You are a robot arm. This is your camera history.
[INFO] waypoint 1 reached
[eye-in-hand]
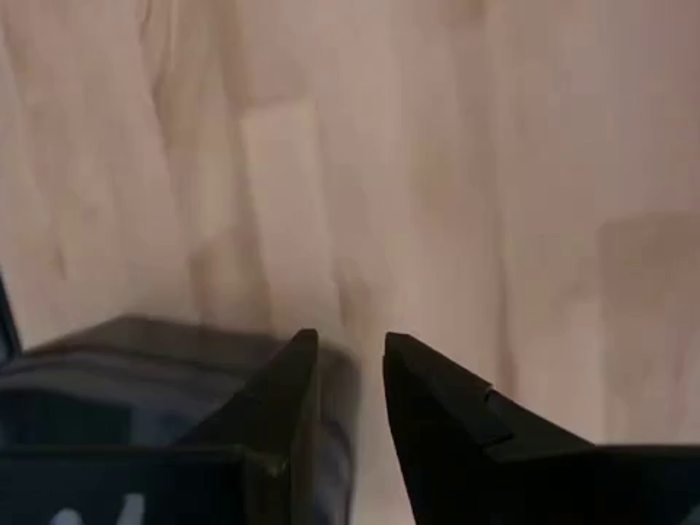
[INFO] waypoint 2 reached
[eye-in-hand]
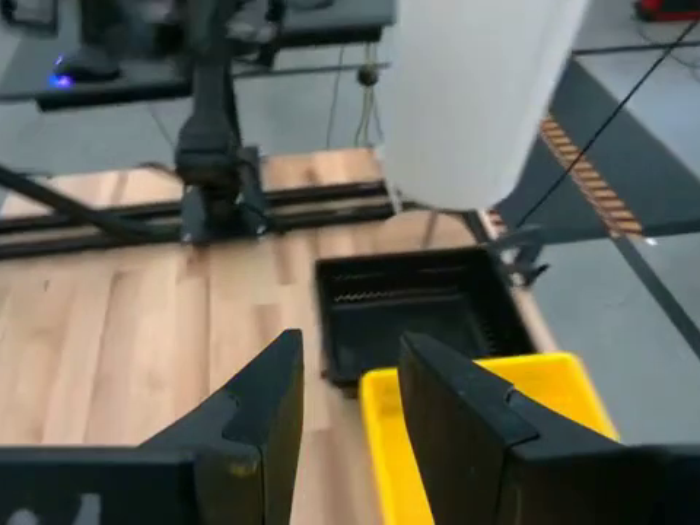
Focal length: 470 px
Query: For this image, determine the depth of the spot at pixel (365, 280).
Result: Approximately 644 millimetres
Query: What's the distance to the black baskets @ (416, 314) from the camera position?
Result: Approximately 643 millimetres
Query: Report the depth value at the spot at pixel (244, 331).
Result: Approximately 606 millimetres
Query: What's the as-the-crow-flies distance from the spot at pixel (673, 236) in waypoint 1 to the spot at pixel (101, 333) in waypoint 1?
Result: Approximately 342 millimetres
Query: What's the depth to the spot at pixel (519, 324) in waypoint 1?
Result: Approximately 266 millimetres
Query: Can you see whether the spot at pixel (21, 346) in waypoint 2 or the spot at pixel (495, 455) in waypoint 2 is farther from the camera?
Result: The spot at pixel (21, 346) in waypoint 2
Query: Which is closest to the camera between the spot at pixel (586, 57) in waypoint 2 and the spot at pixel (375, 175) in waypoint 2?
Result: The spot at pixel (375, 175) in waypoint 2
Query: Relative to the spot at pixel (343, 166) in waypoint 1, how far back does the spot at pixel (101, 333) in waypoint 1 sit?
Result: Approximately 48 millimetres
